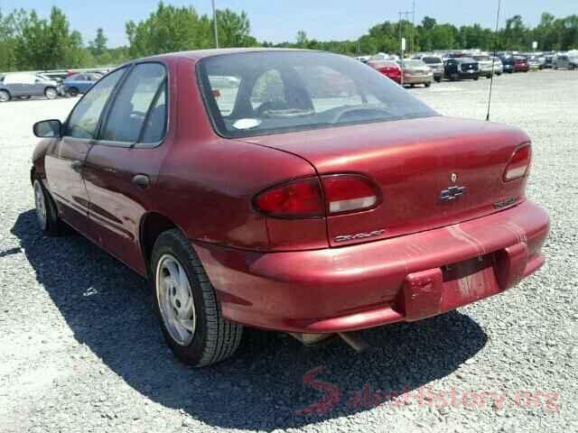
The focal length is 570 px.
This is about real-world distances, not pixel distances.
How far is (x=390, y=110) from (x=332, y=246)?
1.16m

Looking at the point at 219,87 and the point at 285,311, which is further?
the point at 219,87

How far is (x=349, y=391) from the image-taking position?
2.68 meters

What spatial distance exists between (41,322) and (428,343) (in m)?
2.35

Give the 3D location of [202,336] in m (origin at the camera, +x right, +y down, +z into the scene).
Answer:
(-0.41, 0.57, 2.72)

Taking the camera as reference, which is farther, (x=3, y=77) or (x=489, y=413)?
(x=3, y=77)

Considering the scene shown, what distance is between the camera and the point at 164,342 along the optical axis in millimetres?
3232

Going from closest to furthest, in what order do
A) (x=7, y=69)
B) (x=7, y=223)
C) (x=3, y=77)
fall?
(x=7, y=223) < (x=3, y=77) < (x=7, y=69)

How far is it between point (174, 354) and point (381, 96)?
1.84 m

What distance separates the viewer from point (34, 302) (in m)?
3.86

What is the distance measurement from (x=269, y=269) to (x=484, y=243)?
0.97 metres

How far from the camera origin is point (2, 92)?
104 ft

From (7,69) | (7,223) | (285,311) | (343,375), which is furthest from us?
(7,69)

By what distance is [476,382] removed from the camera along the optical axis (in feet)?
8.87

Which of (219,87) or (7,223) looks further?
(7,223)

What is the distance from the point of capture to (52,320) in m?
3.56

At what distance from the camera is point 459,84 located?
3288cm

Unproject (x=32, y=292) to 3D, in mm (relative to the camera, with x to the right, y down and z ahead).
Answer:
(-1819, 542, 4035)

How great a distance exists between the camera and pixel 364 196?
231cm

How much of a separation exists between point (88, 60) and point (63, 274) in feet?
258

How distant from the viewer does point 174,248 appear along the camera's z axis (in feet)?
9.07

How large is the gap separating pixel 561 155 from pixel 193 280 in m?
7.49

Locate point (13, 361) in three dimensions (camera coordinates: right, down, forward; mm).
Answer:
(-1500, 788, 3088)
